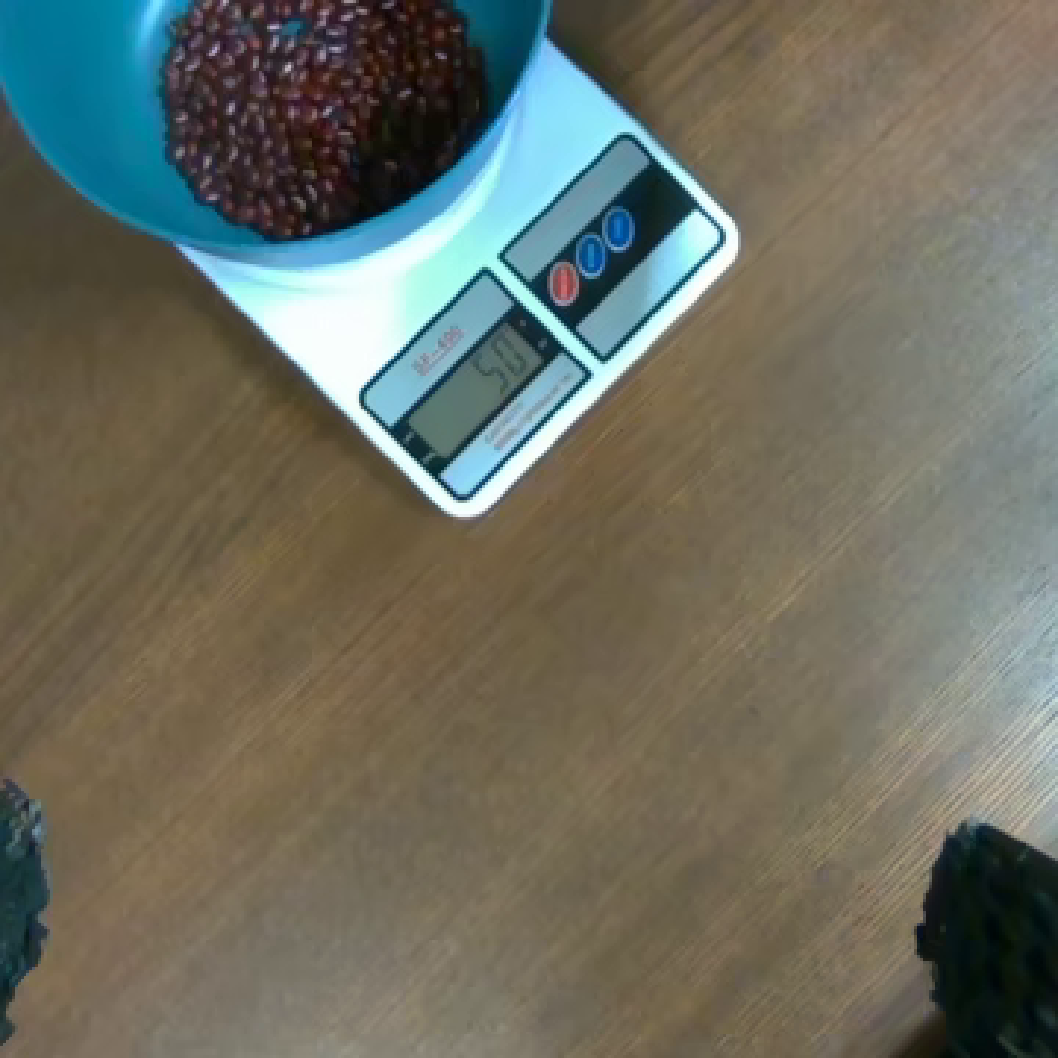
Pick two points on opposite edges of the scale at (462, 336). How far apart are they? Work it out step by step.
True size ~ 15.2 cm
Opposite edges: (324, 390), (613, 102)
Apparent size = sqrt((613 - 324)**2 + (390 - 102)**2) = 408 px
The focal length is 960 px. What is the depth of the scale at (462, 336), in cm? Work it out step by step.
Depth = focal length * true size / apparent size = 960 * 15.2 / 408 = 35.8 cm
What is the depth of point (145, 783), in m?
0.360
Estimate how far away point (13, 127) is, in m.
0.384
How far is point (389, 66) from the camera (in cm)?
33.7
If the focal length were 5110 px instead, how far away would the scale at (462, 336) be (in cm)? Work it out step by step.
Depth = focal length * true size / apparent size = 5110 * 15.2 / 408 = 190.4 cm
